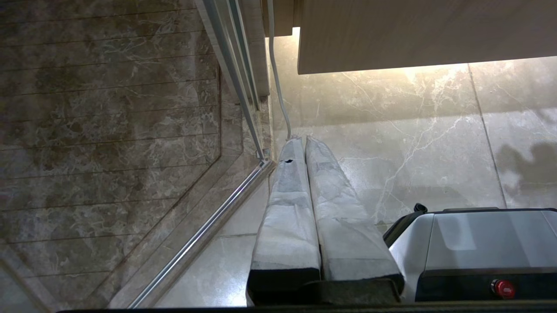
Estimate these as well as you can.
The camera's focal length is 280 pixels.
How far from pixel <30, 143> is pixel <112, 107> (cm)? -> roughly 21.4 centimetres
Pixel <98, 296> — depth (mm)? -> roughly 627 millimetres
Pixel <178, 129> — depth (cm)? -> roughly 72.4 centimetres
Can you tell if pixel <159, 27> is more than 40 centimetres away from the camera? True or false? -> true
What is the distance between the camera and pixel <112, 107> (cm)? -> roughly 73.9 centimetres
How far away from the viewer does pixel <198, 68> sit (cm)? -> roughly 76.4 centimetres
